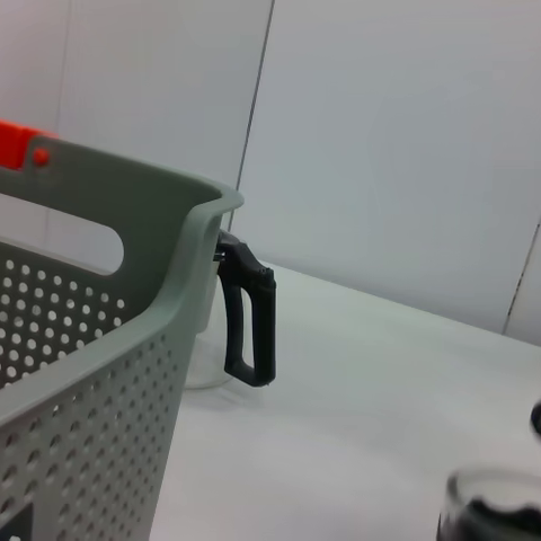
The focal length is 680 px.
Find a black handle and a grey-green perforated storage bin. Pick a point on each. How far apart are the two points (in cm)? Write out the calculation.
Black handle: at (241, 271), depth ≈ 50.2 cm
Grey-green perforated storage bin: at (51, 455), depth ≈ 20.4 cm
Difference in the image plane ≈ 7.2 cm
Depth difference = 50.2 − 20.4 = 29.8 cm
Distance = √(difference in the image plane² + depth difference²) = √(7.2² + 29.8²) = 30.7 cm
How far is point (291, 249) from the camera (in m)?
0.932
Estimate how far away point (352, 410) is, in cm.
56.2
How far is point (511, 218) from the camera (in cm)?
83.7
